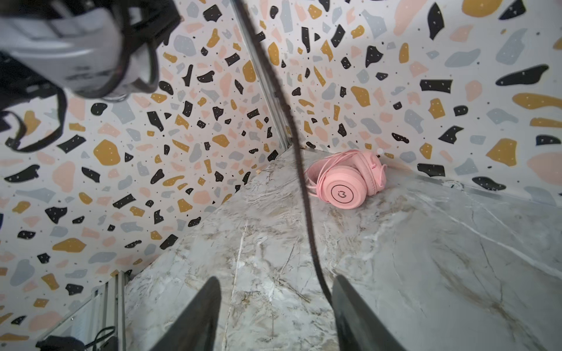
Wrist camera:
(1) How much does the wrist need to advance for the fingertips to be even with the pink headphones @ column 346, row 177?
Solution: About 32.3 centimetres
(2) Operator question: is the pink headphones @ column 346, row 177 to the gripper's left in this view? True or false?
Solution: False
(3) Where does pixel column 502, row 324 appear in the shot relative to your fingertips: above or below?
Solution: Below
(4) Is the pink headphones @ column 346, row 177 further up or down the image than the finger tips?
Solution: Up
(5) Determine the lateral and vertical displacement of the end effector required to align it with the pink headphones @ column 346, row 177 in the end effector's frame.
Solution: 15.8 centimetres right, 11.5 centimetres down
